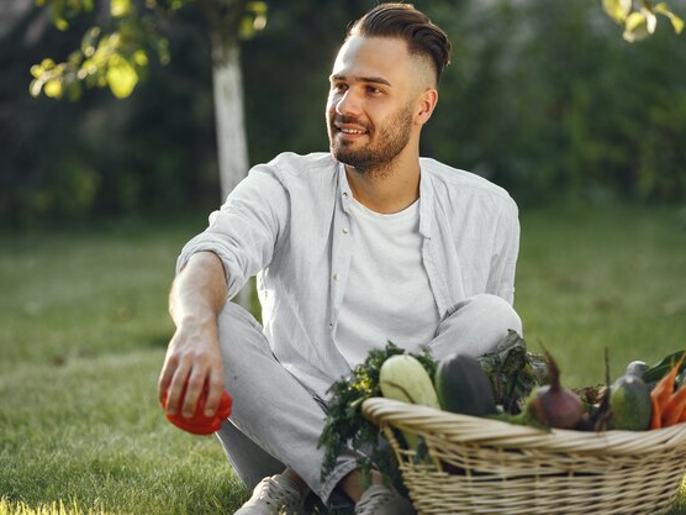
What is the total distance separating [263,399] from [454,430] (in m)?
0.64

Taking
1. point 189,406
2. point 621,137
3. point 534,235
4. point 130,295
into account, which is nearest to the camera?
point 189,406

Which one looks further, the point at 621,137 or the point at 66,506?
the point at 621,137

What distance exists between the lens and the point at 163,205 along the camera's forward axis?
1085cm

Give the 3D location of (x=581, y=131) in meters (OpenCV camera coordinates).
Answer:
(2.25, -1.19, 10.08)

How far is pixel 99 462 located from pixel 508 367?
4.51 ft

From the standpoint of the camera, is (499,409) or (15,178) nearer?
(499,409)

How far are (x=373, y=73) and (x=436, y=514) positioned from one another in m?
1.30

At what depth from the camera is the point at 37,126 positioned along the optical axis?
9.55 m

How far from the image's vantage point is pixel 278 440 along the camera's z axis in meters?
2.64

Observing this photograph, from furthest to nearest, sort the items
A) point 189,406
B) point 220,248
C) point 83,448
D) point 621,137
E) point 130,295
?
1. point 621,137
2. point 130,295
3. point 83,448
4. point 220,248
5. point 189,406

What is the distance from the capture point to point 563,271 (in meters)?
7.12

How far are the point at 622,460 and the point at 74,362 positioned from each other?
3.38 m

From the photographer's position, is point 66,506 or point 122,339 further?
point 122,339

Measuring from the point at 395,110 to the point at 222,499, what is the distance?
3.92 feet

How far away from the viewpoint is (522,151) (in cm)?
1031

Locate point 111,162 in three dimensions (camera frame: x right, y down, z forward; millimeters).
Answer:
(-2329, -956, 10700)

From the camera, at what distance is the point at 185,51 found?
10.2m

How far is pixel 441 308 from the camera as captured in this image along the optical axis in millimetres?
3015

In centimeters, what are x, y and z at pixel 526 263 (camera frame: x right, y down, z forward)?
(127, 4, 739)

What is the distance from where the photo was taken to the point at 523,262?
24.4ft

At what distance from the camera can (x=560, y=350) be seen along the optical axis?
16.0 feet

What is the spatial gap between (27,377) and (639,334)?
2886mm
